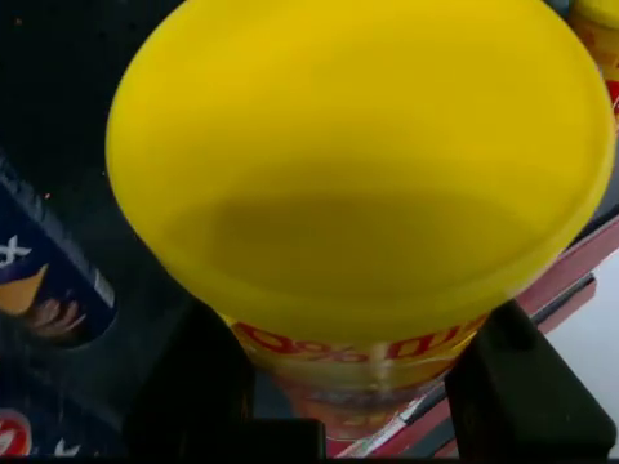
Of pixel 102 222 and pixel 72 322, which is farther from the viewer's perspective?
pixel 102 222

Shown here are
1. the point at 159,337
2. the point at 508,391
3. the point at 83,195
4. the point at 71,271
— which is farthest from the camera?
the point at 83,195

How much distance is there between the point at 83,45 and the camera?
0.35 metres

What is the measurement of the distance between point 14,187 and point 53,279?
0.221 feet

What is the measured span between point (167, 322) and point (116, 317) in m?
0.04

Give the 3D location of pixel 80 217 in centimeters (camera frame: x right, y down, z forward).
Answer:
(-22.9, -1.5, 42.4)

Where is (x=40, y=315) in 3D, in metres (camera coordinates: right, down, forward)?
(-0.184, 0.057, 0.287)

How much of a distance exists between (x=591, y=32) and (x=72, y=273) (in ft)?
1.22

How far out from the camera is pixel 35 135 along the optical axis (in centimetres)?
37.1

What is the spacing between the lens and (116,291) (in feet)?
1.22

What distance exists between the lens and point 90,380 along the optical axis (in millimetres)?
322

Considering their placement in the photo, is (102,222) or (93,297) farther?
(102,222)

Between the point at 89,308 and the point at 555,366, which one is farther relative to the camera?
the point at 89,308

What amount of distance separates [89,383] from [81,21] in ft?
0.94

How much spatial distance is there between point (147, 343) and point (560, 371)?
1.080ft

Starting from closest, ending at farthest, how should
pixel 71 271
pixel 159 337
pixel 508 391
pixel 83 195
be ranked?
1. pixel 508 391
2. pixel 71 271
3. pixel 159 337
4. pixel 83 195

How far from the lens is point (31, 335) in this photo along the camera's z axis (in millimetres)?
310

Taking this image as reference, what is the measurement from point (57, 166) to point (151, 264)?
0.13 meters

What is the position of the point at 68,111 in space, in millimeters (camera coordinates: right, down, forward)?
(-212, -107, 373)

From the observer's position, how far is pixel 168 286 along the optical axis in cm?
37.7

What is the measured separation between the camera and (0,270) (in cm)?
24.8

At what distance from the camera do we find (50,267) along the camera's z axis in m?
0.27

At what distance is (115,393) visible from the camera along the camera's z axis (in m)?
0.32
